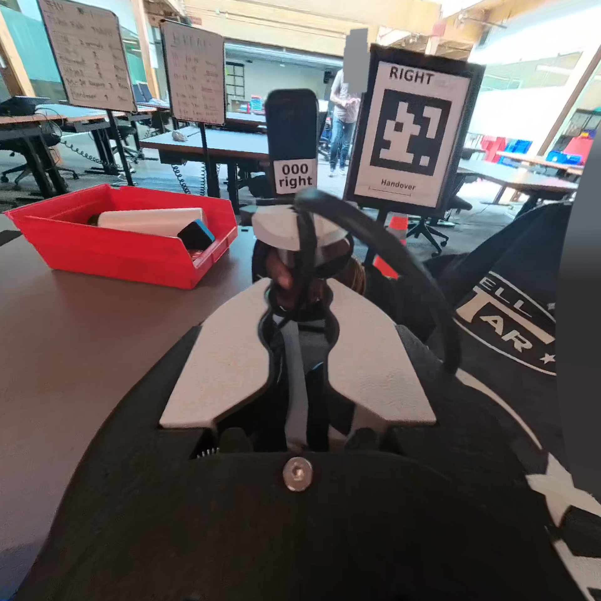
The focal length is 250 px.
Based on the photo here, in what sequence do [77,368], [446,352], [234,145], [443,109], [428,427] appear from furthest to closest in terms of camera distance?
[234,145] > [443,109] > [77,368] > [446,352] > [428,427]

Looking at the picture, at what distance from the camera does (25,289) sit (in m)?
0.404

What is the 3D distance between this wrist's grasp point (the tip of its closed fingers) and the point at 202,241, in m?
0.402

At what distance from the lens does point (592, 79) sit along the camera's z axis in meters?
3.664

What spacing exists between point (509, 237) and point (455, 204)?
2494mm

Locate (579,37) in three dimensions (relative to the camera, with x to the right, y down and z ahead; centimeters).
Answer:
(401.4, -377.5, 362.3)

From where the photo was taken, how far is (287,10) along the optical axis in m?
4.654

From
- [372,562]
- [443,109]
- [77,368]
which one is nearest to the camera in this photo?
[372,562]

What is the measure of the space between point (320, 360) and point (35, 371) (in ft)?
1.233

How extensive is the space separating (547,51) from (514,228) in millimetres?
6462

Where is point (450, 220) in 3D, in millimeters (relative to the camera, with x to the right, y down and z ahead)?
(1921, -1024, 3227)

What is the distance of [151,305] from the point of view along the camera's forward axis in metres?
0.402

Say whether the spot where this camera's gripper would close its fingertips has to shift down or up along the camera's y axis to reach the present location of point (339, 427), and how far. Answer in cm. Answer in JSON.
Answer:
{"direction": "down", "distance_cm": 4.7}

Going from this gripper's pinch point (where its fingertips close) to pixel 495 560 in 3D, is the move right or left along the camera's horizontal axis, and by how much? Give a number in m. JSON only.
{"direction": "right", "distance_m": 0.031}

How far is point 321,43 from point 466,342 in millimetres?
6920

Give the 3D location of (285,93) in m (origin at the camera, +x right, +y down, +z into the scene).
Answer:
(-0.012, -0.164, 0.199)

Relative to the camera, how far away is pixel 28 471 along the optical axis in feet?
0.709

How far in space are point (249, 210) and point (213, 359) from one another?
0.441ft

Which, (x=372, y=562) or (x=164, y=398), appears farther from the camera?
(x=164, y=398)

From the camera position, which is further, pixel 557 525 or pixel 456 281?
pixel 456 281

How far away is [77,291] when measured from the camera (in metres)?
0.412

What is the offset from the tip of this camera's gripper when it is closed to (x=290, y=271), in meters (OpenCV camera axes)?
(-0.006, -0.009, 0.015)

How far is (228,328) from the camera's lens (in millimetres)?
92

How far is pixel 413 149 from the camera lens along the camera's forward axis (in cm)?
56.2

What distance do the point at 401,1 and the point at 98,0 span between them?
17.881ft

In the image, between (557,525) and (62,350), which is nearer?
(557,525)

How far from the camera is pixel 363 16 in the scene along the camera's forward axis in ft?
15.084
